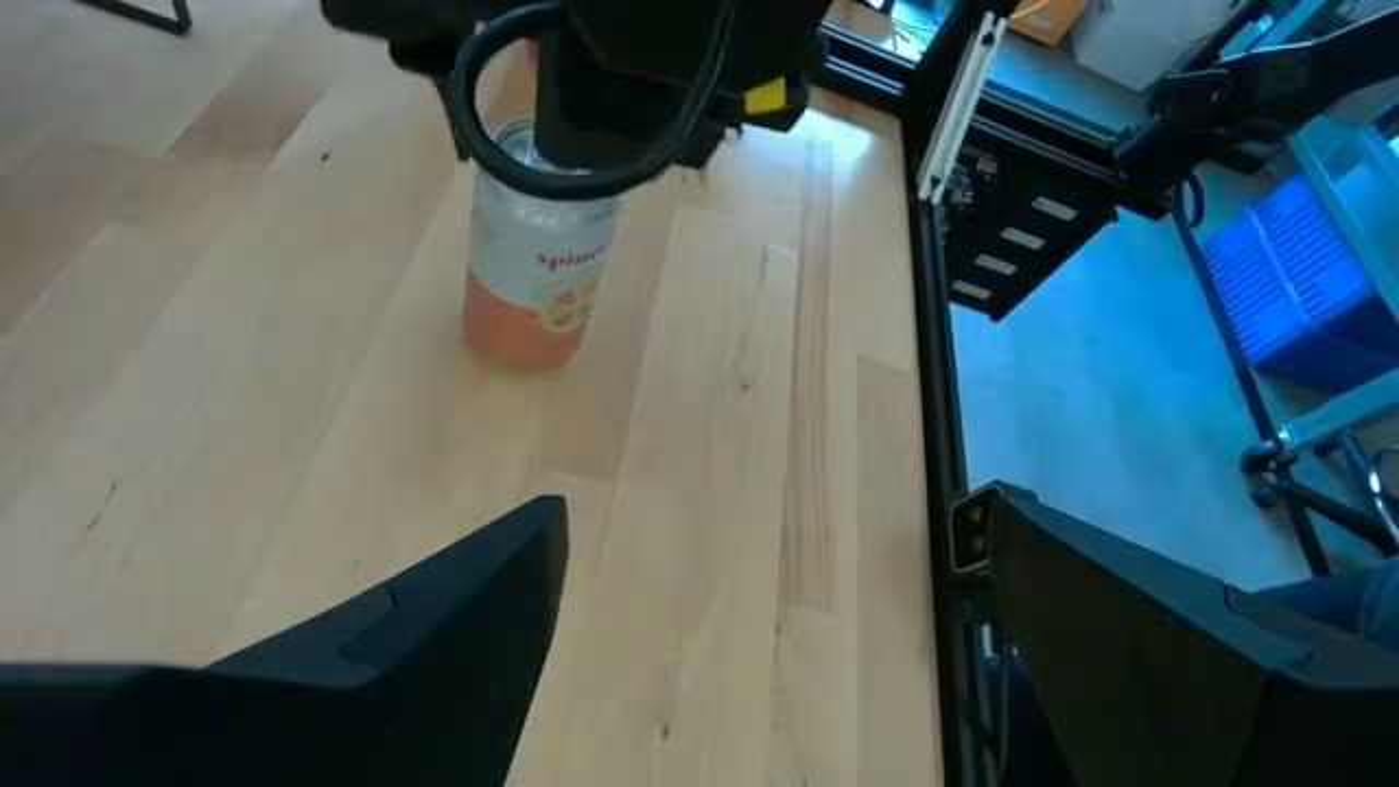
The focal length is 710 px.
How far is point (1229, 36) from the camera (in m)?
2.85
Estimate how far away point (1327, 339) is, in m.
2.06
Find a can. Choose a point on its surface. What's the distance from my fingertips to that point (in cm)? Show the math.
Where the fingertips would meet: pixel (771, 524), depth ~ 11.0 cm
Can: pixel (536, 263), depth ~ 31.9 cm
Ahead = object depth - fingertip depth = 31.9 - 11.0 = 20.9 cm
Right of the fingertips ~ -8.6 cm
Down from the fingertips ~ -8.1 cm
Distance = sqrt(ahead**2 + right**2 + down**2) = sqrt(20.9**2 + (-8.6)**2 + (-8.1)**2) = 24.0 cm
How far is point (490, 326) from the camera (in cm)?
35.9
